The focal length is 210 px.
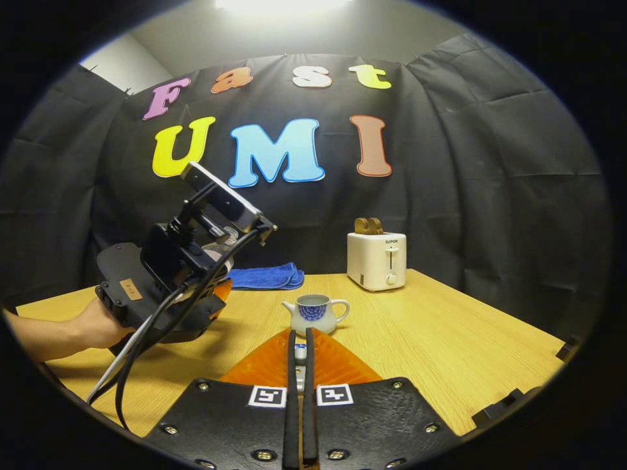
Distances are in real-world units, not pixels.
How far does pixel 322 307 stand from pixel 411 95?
42.65 inches

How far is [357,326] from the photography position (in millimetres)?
337

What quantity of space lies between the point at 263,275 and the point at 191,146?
65.5 cm

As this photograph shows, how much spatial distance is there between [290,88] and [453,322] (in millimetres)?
1056

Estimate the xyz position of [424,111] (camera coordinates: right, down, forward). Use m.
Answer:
(0.510, -0.623, 0.685)

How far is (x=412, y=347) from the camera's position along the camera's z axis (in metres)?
0.239

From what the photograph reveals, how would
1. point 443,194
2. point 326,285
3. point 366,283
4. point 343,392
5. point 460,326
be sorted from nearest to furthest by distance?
point 343,392 < point 460,326 < point 366,283 < point 326,285 < point 443,194

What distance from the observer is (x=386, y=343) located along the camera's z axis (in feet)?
0.870

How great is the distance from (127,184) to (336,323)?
1022 millimetres

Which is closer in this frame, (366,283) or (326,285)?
(366,283)

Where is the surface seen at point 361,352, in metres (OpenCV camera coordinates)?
(0.072, 0.188, 0.250)

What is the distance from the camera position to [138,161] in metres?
0.640

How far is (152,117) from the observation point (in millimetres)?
646

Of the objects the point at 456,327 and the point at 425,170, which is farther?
the point at 425,170

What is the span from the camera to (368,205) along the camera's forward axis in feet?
2.440

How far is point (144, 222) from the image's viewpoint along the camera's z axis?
65.7 cm

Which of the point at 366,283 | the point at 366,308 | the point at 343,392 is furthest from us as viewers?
the point at 366,283

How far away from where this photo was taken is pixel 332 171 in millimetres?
729

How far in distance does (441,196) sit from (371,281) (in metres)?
0.484

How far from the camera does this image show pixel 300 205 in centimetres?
72.7

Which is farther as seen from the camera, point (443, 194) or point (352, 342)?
point (443, 194)

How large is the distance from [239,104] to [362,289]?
0.935 metres

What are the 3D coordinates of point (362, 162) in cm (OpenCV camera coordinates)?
(18.7, -30.9, 73.7)
